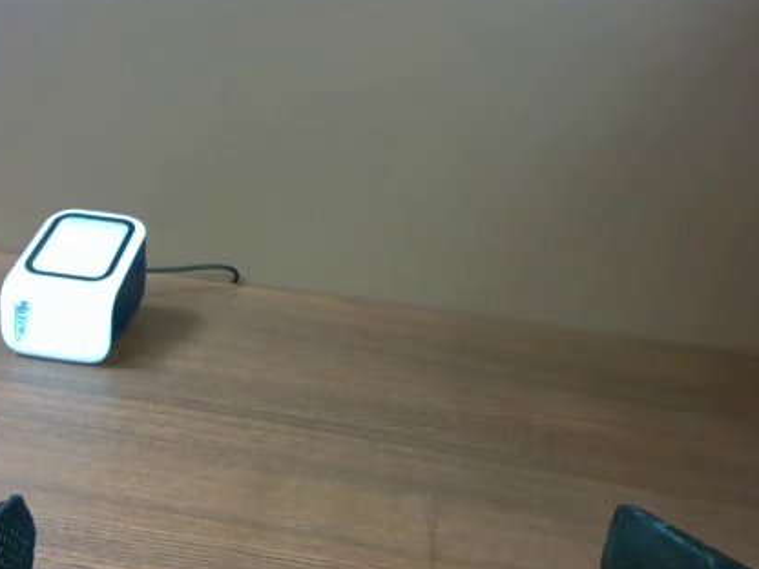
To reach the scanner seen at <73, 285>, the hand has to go left.
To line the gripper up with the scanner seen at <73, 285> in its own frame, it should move 19.2cm left and 9.7cm down.
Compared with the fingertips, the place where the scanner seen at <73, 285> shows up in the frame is higher.
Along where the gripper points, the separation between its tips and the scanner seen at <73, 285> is 35.0cm.
